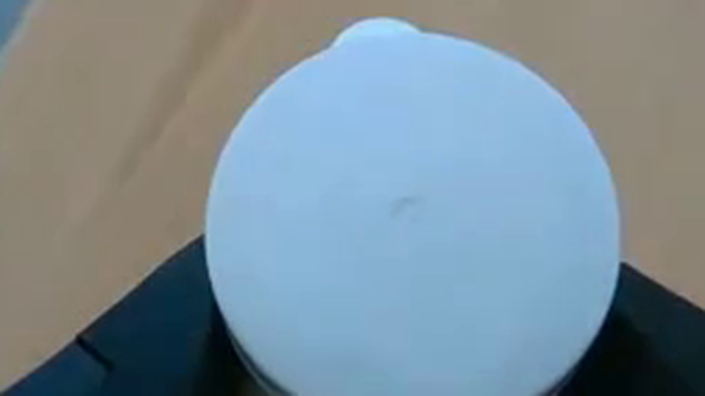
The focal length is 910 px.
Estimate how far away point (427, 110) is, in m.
0.09
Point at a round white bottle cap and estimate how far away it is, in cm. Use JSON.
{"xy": [411, 191], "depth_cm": 8.5}
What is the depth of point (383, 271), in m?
0.08
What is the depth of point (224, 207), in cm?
8.4
